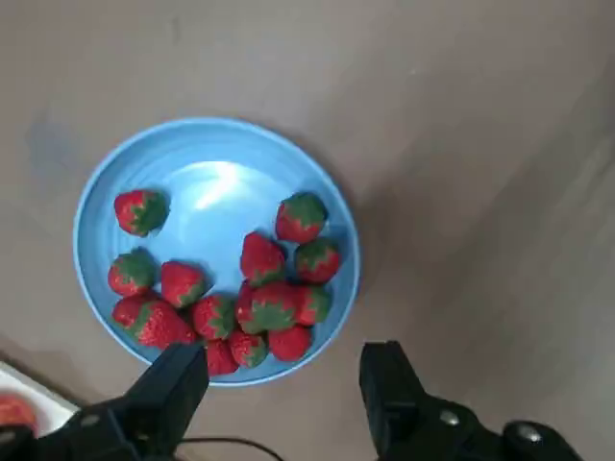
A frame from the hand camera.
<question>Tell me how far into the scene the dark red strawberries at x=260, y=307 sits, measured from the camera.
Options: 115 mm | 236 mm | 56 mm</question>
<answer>236 mm</answer>
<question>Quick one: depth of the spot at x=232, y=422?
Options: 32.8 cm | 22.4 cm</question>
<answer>32.8 cm</answer>
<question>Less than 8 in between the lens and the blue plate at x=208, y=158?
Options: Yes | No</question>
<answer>No</answer>
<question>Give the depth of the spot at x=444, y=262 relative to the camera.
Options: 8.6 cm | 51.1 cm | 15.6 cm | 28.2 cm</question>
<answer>28.2 cm</answer>
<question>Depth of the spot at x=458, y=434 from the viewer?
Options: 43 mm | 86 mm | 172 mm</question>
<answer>86 mm</answer>
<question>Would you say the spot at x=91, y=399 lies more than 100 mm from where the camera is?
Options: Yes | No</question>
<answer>Yes</answer>
